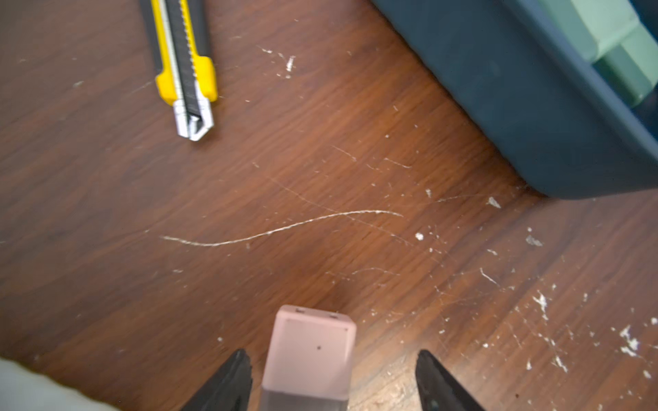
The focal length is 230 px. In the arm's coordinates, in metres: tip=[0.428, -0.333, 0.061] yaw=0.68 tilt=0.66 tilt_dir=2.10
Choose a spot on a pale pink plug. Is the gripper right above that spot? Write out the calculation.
Pale pink plug: pixel (310, 359)
Going straight down, the gripper lands at: (327, 346)
Gap right in the picture ≈ -0.007 m
Gap up in the picture ≈ -0.006 m
Picture right, in the arm's axes = (cos(yaw), sin(yaw)) = (cos(0.68), sin(0.68)) = (0.778, 0.629)
Picture up, in the arm's axes = (-sin(yaw), cos(yaw)) = (-0.629, 0.778)
Move = gap right × picture right + gap up × picture up = -0.007 × (0.778, 0.629) + (-0.006) × (-0.629, 0.778) = (-0.002, -0.009) m
New position = tip + move = (0.428, -0.333) + (-0.002, -0.009) = (0.426, -0.342) m
Length of the move = √((-0.002)² + (-0.009)²) = 0.009 m
Lined up (within 0.02 m)? 0.009 < 0.02, so yes
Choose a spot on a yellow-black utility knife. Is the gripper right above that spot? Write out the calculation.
Yellow-black utility knife: pixel (184, 71)
Going straight down, the gripper lands at: (327, 346)
Gap right in the picture ≈ -0.079 m
Gap up in the picture ≈ 0.135 m
Picture right, in the arm's axes = (cos(yaw), sin(yaw)) = (cos(0.68), sin(0.68)) = (0.778, 0.629)
Picture up, in the arm's axes = (-sin(yaw), cos(yaw)) = (-0.629, 0.778)
Move = gap right × picture right + gap up × picture up = -0.079 × (0.778, 0.629) + 0.135 × (-0.629, 0.778) = (-0.146, 0.055) m
New position = tip + move = (0.428, -0.333) + (-0.146, 0.055) = (0.282, -0.278) m
Length of the move = √((-0.146)² + 0.055²) = 0.156 m
Lined up (within 0.02 m)? 0.156 ≥ 0.02, so no
